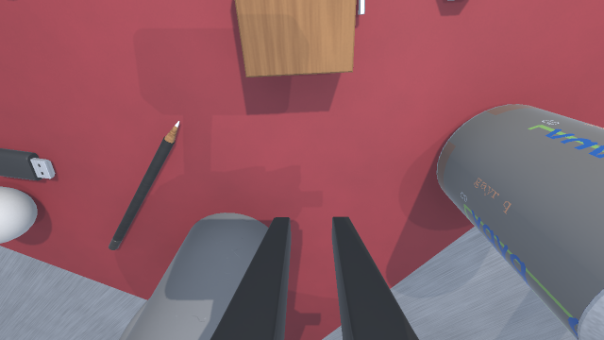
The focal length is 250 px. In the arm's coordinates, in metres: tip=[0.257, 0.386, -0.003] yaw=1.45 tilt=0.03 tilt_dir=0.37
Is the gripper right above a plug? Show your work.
Plug: at (25, 165)
Where the gripper would land: (308, 152)
Error right in the image: about -0.191 m
Error up in the image: about 0.000 m
Image right, in the arm's axes = (cos(yaw), sin(yaw)) = (cos(1.45), sin(1.45)) = (0.121, 0.993)
Image up, in the arm's axes = (-sin(yaw), cos(yaw)) = (-0.993, 0.121)
Move = error right * image right + error up * image up = -0.191 * (0.121, 0.993) + 0.000 * (-0.993, 0.121) = (-0.023, -0.190) m
Goal = tip + move = (0.257, 0.386) + (-0.023, -0.190) = (0.234, 0.196) m
Distance to move = sqrt((-0.023)^2 + (-0.190)^2) = 0.191 m
Lined up (within 0.02 m)? 0.191 >= 0.02, so no
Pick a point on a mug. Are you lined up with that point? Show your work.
Mug: at (199, 280)
Where the gripper would land: (308, 152)
Error right in the image: about -0.064 m
Error up in the image: about -0.050 m
Image right, in the arm's axes = (cos(yaw), sin(yaw)) = (cos(1.45), sin(1.45)) = (0.121, 0.993)
Image up, in the arm's axes = (-sin(yaw), cos(yaw)) = (-0.993, 0.121)
Move = error right * image right + error up * image up = -0.064 * (0.121, 0.993) + (-0.050) * (-0.993, 0.121) = (0.042, -0.070) m
Goal = tip + move = (0.257, 0.386) + (0.042, -0.070) = (0.299, 0.316) m
Distance to move = sqrt(0.042^2 + (-0.070)^2) = 0.082 m
Lined up (within 0.02 m)? 0.082 >= 0.02, so no
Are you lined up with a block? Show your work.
Block: at (296, 36)
Where the gripper would land: (308, 152)
Error right in the image: about -0.004 m
Error up in the image: about 0.070 m
Image right, in the arm's axes = (cos(yaw), sin(yaw)) = (cos(1.45), sin(1.45)) = (0.121, 0.993)
Image up, in the arm's axes = (-sin(yaw), cos(yaw)) = (-0.993, 0.121)
Move = error right * image right + error up * image up = -0.004 * (0.121, 0.993) + 0.070 * (-0.993, 0.121) = (-0.070, 0.004) m
Goal = tip + move = (0.257, 0.386) + (-0.070, 0.004) = (0.187, 0.390) m
Distance to move = sqrt((-0.070)^2 + 0.004^2) = 0.070 m
Lined up (within 0.02 m)? 0.070 >= 0.02, so no
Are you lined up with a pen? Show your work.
Pen: at (144, 187)
Where the gripper would land: (308, 152)
Error right in the image: about -0.117 m
Error up in the image: about -0.021 m
Image right, in the arm's axes = (cos(yaw), sin(yaw)) = (cos(1.45), sin(1.45)) = (0.121, 0.993)
Image up, in the arm's axes = (-sin(yaw), cos(yaw)) = (-0.993, 0.121)
Move = error right * image right + error up * image up = -0.117 * (0.121, 0.993) + (-0.021) * (-0.993, 0.121) = (0.007, -0.119) m
Goal = tip + move = (0.257, 0.386) + (0.007, -0.119) = (0.264, 0.267) m
Distance to move = sqrt(0.007^2 + (-0.119)^2) = 0.119 m
Lined up (within 0.02 m)? 0.119 >= 0.02, so no
